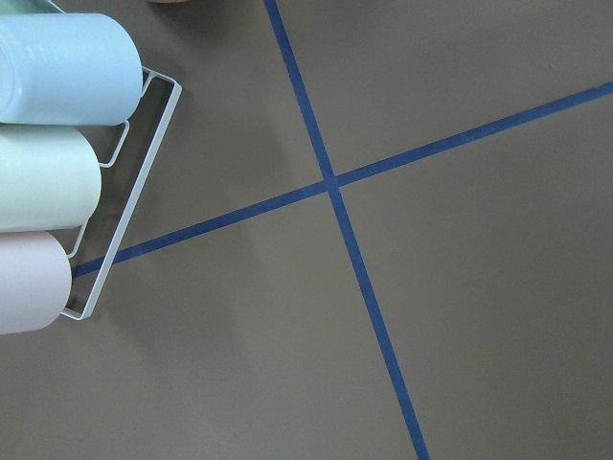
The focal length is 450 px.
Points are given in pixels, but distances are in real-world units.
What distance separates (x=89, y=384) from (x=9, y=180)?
0.718ft

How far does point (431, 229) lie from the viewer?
38.1 cm

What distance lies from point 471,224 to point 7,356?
43.6 centimetres

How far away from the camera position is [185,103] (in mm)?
399

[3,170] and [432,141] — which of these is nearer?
[3,170]

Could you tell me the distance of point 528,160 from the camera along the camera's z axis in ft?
1.23

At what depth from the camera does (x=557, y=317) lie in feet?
1.22

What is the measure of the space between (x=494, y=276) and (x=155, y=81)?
34.1 centimetres

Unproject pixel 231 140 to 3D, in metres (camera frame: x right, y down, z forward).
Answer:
(-0.067, -0.082, 0.395)

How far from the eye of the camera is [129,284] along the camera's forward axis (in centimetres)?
40.2

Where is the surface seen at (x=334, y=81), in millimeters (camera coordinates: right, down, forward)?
(24, -131, 388)

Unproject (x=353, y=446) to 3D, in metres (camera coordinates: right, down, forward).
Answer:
(0.041, 0.184, 0.385)

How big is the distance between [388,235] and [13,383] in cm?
36.8

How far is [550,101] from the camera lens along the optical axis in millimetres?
374

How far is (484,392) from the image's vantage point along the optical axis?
14.81 inches

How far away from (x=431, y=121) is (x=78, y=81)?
270 millimetres

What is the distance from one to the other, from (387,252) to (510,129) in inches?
5.77

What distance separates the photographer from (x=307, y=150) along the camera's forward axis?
0.39 m

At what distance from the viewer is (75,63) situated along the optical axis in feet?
0.90

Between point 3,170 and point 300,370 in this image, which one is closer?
point 3,170
